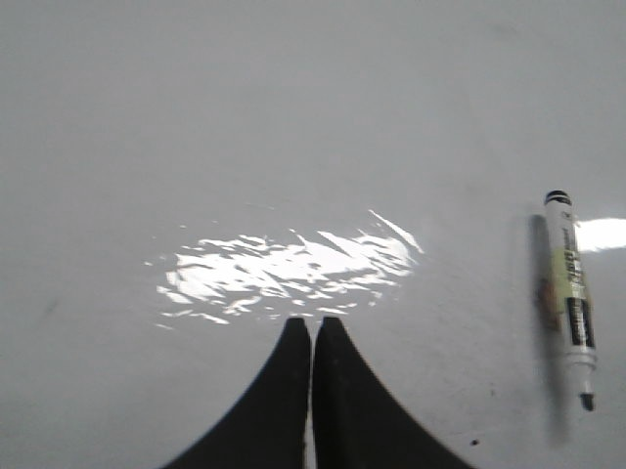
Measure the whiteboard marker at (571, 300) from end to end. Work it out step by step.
Real span ≈ 12.9 cm
Edge pixels: (557, 191), (587, 410)
Apparent span = √((587 − 557)² + (410 − 191)²) = 221 px
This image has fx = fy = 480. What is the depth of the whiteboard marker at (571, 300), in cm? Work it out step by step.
Distance from the camera = focal length × real span ÷ apparent span = 480 × 12.9 ÷ 221 = 28.0 cm
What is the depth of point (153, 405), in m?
0.209
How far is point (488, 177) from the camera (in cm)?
32.1
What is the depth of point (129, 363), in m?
0.215
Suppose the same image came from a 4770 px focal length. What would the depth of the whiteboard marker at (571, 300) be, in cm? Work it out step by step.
Distance from the camera = focal length × real span ÷ apparent span = 4770 × 12.9 ÷ 221 = 278.4 cm
